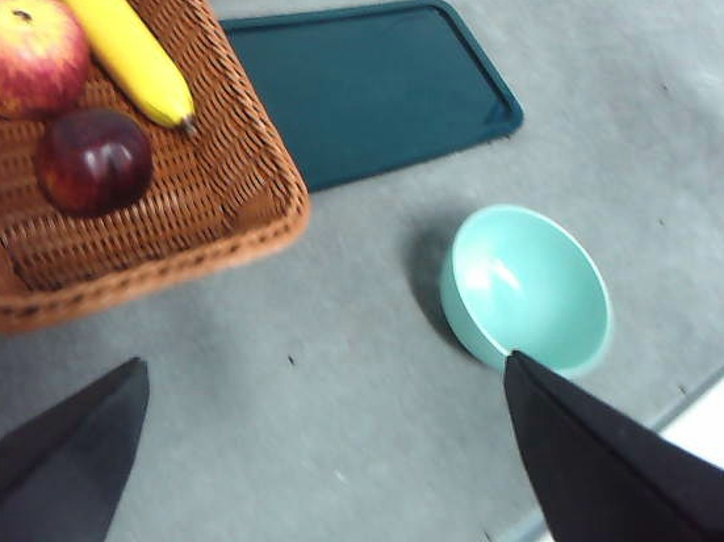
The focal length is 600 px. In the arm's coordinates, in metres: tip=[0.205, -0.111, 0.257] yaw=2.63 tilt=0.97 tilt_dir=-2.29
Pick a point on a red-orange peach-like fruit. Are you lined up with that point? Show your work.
Red-orange peach-like fruit: pixel (24, 50)
Spot straight below the gripper: (199, 524)
Gap right in the image ≈ -0.130 m
Gap up in the image ≈ 0.218 m
Image right, in the arm's axes = (cos(yaw), sin(yaw)) = (cos(2.63), sin(2.63)) = (-0.872, 0.490)
Image up, in the arm's axes = (-sin(yaw), cos(yaw)) = (-0.490, -0.872)
Move = gap right × image right + gap up × image up = -0.130 × (-0.872, 0.490) + 0.218 × (-0.490, -0.872) = (0.007, -0.254) m
Target = tip + move = (0.205, -0.111) + (0.007, -0.254) = (0.212, -0.365) m
Length of the move = √(0.007² + (-0.254)²) = 0.254 m
Lined up (within 0.02 m)? 0.254 ≥ 0.02, so no
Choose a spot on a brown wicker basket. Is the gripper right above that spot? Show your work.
Brown wicker basket: pixel (234, 193)
Spot straight below the gripper: (199, 524)
Gap right in the image ≈ -0.004 m
Gap up in the image ≈ 0.191 m
Image right, in the arm's axes = (cos(yaw), sin(yaw)) = (cos(2.63), sin(2.63)) = (-0.872, 0.490)
Image up, in the arm's axes = (-sin(yaw), cos(yaw)) = (-0.490, -0.872)
Move = gap right × image right + gap up × image up = -0.004 × (-0.872, 0.490) + 0.191 × (-0.490, -0.872) = (-0.090, -0.169) m
Target = tip + move = (0.205, -0.111) + (-0.090, -0.169) = (0.115, -0.280) m
Length of the move = √((-0.090)² + (-0.169)²) = 0.191 m
Lined up (within 0.02 m)? 0.191 ≥ 0.02, so no
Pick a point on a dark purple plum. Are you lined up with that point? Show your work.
Dark purple plum: pixel (93, 160)
Spot straight below the gripper: (199, 524)
Gap right in the image ≈ -0.084 m
Gap up in the image ≈ 0.163 m
Image right, in the arm's axes = (cos(yaw), sin(yaw)) = (cos(2.63), sin(2.63)) = (-0.872, 0.490)
Image up, in the arm's axes = (-sin(yaw), cos(yaw)) = (-0.490, -0.872)
Move = gap right × image right + gap up × image up = -0.084 × (-0.872, 0.490) + 0.163 × (-0.490, -0.872) = (-0.007, -0.183) m
Target = tip + move = (0.205, -0.111) + (-0.007, -0.183) = (0.198, -0.294) m
Length of the move = √((-0.007)² + (-0.183)²) = 0.183 m
Lined up (within 0.02 m)? 0.183 ≥ 0.02, so no
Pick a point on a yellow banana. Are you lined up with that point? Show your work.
Yellow banana: pixel (100, 12)
Spot straight below the gripper: (199, 524)
Gap right in the image ≈ -0.104 m
Gap up in the image ≈ 0.282 m
Image right, in the arm's axes = (cos(yaw), sin(yaw)) = (cos(2.63), sin(2.63)) = (-0.872, 0.490)
Image up, in the arm's axes = (-sin(yaw), cos(yaw)) = (-0.490, -0.872)
Move = gap right × image right + gap up × image up = -0.104 × (-0.872, 0.490) + 0.282 × (-0.490, -0.872) = (-0.047, -0.297) m
Target = tip + move = (0.205, -0.111) + (-0.047, -0.297) = (0.158, -0.408) m
Length of the move = √((-0.047)² + (-0.297)²) = 0.301 m
Lined up (within 0.02 m)? 0.301 ≥ 0.02, so no
